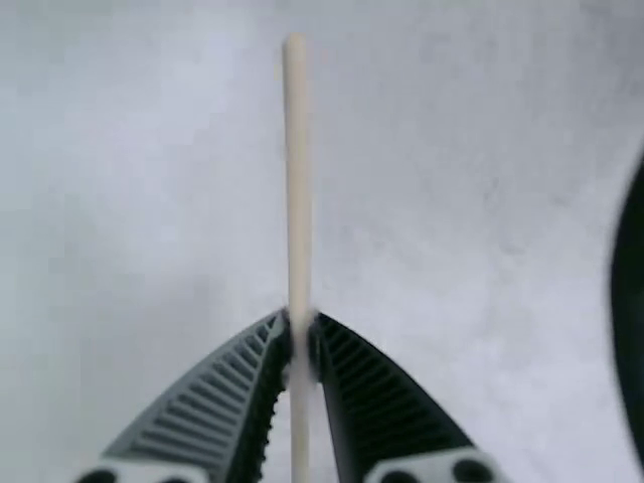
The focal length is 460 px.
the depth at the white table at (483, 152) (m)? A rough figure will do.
0.16
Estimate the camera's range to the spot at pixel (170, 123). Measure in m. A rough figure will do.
0.16
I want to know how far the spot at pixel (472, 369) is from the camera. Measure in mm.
191
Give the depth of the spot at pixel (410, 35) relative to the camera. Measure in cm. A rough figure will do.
14
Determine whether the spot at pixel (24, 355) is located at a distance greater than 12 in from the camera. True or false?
False
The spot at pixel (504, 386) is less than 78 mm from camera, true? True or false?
False
